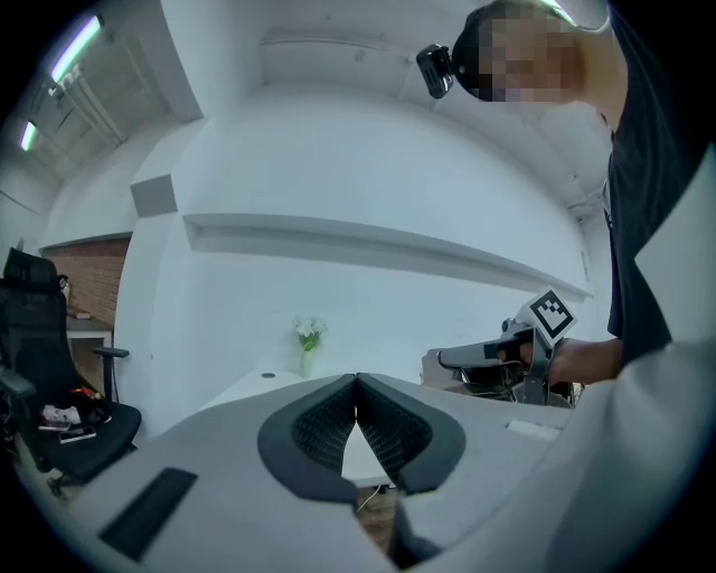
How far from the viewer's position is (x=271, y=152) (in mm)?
804

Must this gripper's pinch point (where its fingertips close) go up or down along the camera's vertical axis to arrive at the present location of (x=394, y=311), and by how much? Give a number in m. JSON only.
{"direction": "down", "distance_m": 0.088}

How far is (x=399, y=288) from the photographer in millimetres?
954

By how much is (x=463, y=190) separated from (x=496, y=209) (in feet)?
1.138

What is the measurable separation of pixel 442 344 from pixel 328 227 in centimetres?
94.9

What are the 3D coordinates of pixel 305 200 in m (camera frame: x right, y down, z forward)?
(-0.264, -0.433, 0.780)

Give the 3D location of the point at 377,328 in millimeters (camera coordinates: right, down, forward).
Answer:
(104, 228, 889)

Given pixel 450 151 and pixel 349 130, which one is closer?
pixel 349 130

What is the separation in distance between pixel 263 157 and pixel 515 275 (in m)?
2.124

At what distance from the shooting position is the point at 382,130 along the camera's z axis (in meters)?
0.989

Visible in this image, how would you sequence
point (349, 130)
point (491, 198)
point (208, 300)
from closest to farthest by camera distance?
1. point (208, 300)
2. point (349, 130)
3. point (491, 198)

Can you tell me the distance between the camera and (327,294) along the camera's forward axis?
873 millimetres

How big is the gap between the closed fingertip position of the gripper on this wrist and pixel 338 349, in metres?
0.779

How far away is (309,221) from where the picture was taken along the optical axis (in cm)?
79.8

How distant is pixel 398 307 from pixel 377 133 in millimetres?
1230

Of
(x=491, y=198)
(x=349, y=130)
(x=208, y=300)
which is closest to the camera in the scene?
(x=208, y=300)

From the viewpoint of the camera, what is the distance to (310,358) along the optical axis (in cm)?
71.9

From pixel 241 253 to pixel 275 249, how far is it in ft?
0.682

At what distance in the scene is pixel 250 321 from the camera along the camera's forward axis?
77.8 cm

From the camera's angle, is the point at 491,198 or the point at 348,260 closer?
the point at 348,260

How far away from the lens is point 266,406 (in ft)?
0.202

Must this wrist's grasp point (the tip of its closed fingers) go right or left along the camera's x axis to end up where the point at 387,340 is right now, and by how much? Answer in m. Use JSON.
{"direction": "right", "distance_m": 0.153}

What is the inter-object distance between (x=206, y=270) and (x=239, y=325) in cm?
39.4

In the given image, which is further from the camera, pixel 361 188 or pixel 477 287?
pixel 477 287

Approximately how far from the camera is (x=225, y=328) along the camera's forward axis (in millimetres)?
747

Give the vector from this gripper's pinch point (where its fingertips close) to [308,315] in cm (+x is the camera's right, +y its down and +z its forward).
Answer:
(-26.3, 9.4, 72.6)

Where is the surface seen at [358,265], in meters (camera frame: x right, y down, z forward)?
(0.002, -0.115, 0.934)
